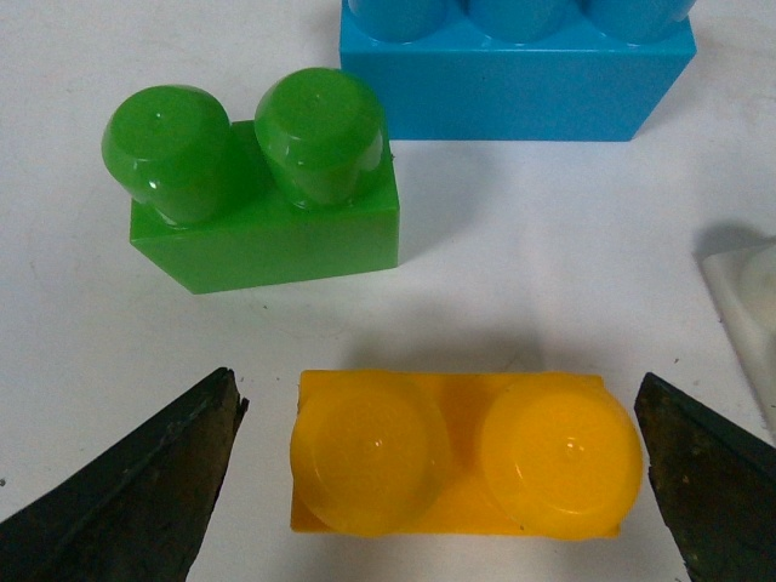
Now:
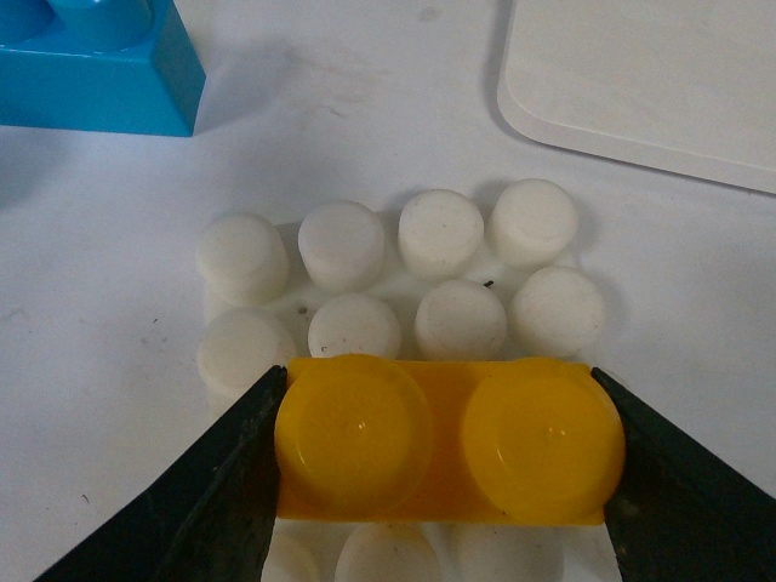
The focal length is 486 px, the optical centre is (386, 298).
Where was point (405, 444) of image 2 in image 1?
moved
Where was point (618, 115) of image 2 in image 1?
out of view
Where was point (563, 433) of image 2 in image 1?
moved
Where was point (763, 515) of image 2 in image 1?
on the gripper
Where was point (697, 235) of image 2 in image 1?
out of view
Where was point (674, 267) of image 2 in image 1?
out of view
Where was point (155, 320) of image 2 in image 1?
[678, 361]
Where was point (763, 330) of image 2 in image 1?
out of view
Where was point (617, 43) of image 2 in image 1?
out of view
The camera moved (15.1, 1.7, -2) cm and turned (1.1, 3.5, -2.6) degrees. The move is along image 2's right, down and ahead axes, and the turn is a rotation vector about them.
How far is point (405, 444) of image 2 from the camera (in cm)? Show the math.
In image 1: it moved, so can't triangulate
Estimated depth ~ 7.7 cm
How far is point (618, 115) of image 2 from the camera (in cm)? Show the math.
In image 1: out of view, so can't triangulate
Estimated depth ~ 18.3 cm
